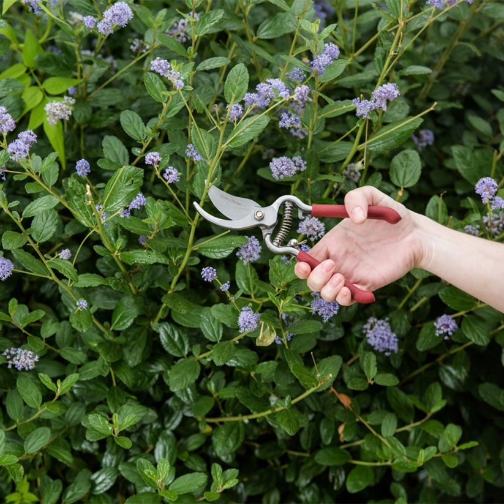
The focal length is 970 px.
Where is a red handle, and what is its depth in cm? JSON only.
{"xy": [344, 214], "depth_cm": 95.5}
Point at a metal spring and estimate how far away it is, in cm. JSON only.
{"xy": [284, 224], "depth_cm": 96.2}
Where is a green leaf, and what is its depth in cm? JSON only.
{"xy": [393, 135], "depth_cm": 103.8}
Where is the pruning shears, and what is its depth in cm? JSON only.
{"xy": [270, 220], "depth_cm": 96.5}
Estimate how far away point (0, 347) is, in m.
1.017
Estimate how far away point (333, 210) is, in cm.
95.3
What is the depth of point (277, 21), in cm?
109.4
